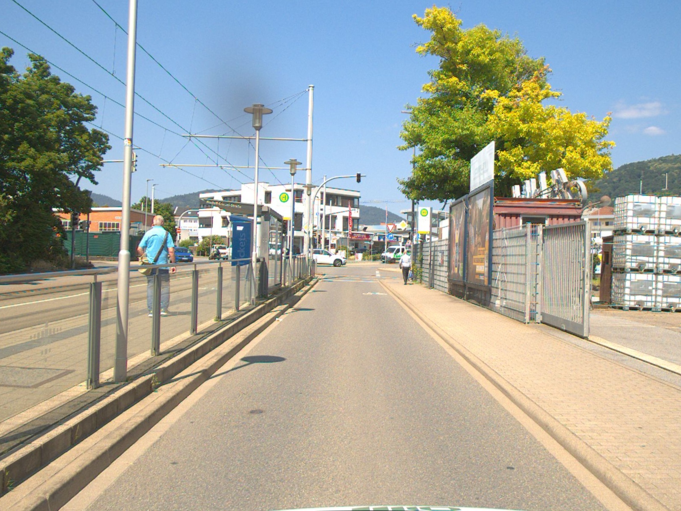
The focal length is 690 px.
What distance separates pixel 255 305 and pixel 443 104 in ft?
73.5

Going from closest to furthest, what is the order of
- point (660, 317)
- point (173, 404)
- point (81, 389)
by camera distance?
point (81, 389) < point (173, 404) < point (660, 317)

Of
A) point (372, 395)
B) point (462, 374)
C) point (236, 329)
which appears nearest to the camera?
point (372, 395)

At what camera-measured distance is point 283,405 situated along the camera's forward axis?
23.5ft

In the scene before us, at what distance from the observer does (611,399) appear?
7.06 meters

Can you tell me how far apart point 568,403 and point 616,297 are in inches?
637

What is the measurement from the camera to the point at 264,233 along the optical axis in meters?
18.4

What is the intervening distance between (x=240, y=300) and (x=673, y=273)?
13985 millimetres

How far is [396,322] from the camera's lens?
15544 millimetres

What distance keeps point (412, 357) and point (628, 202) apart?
44.3 feet

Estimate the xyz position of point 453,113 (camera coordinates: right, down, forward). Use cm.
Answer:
(562, -671, 3392)

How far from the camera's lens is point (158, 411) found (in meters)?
6.38

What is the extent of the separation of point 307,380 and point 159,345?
1817mm

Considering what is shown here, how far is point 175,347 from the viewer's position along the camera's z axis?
9110 millimetres

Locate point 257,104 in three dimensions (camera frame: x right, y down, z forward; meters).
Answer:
(-1.92, -3.34, 16.08)

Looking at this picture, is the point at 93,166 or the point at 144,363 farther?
the point at 93,166

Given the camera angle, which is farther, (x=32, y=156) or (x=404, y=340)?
(x=32, y=156)

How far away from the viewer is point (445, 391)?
7.83 metres

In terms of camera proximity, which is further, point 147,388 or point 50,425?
point 147,388

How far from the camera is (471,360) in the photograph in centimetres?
1009

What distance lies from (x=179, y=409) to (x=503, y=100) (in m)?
28.8

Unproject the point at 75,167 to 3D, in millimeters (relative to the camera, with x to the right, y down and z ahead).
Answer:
(-15122, -4791, 39901)

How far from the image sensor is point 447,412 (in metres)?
6.77
